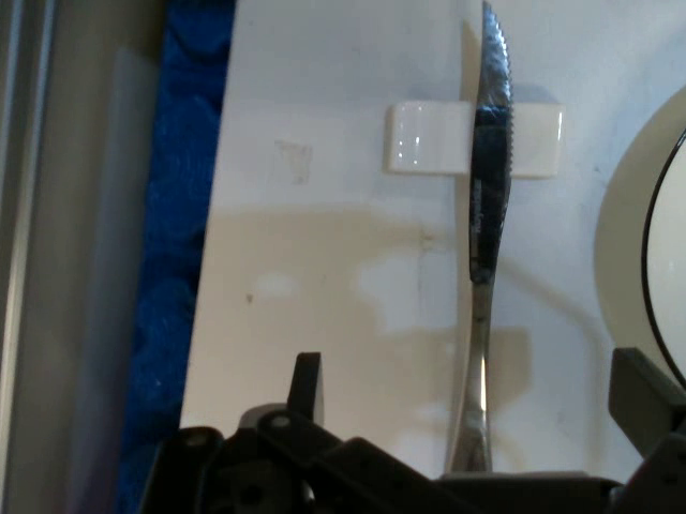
Question: What is the distance between the camera and the knife at x=488, y=268? [millimetres] No need to be exact. Leave out the unit.
Answer: 298

Question: How far is the surface at x=459, y=395 from where the picture was taken? [millimetres] No need to be exact. Leave out the unit.
Answer: 315

Question: I'd like the distance from the camera to the surface at x=453, y=58. [millimetres] No need to be exact. Leave out the unit.
Answer: 302

Question: does the camera sit more than 1300 millimetres from the surface at x=135, y=72
Answer: no

